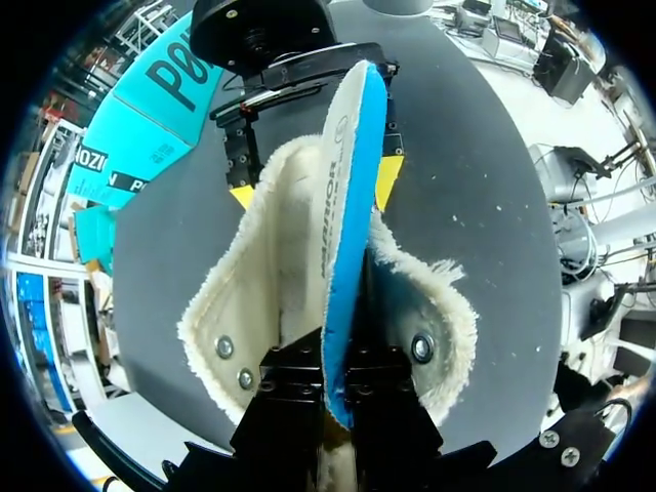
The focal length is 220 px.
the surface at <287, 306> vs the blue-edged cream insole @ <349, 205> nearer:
The blue-edged cream insole @ <349, 205>.
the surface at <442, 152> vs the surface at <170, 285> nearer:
The surface at <442, 152>.
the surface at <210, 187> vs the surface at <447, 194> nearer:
The surface at <447, 194>.
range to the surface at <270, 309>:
129 millimetres.
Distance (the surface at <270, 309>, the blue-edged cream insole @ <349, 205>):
89 millimetres.
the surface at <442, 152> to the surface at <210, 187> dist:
224 millimetres.
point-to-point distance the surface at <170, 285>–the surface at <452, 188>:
294 millimetres.
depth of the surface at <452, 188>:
144 millimetres.
